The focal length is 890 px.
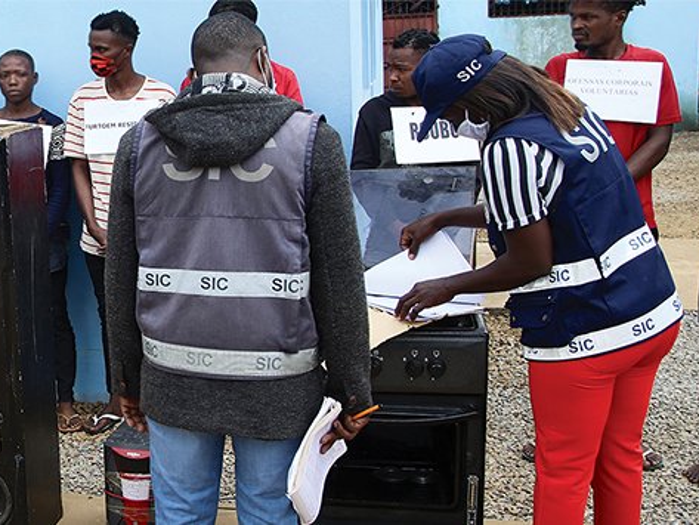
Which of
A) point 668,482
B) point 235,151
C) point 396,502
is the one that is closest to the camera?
point 235,151

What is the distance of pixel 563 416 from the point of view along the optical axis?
91.7 inches

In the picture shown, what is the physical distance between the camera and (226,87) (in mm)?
1927

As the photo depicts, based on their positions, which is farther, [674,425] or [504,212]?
[674,425]

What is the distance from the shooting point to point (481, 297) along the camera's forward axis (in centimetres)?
266

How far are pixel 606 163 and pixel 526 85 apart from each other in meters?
0.28

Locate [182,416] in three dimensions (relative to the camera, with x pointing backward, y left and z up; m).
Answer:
(-2.00, 0.38, -0.35)

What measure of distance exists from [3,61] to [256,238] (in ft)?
9.06

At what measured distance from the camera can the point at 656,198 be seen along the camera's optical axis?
10.1 metres

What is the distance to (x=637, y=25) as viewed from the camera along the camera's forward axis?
1354 centimetres

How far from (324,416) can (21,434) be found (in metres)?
1.21

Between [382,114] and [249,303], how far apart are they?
2016mm

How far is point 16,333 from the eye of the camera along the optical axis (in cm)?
264

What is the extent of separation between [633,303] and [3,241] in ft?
5.78

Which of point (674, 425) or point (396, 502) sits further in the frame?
point (674, 425)

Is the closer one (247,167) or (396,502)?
(247,167)

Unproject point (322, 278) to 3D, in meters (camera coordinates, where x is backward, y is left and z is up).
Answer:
(-2.00, 0.06, -0.04)

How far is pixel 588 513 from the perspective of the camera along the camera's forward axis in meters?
3.39

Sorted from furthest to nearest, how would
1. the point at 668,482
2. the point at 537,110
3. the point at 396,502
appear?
the point at 668,482, the point at 396,502, the point at 537,110

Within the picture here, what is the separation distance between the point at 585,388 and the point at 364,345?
0.64 m

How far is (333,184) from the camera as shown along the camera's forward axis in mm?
1939

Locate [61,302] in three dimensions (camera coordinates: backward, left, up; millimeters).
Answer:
(-4215, 1379, -191)

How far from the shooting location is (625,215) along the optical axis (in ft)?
7.41
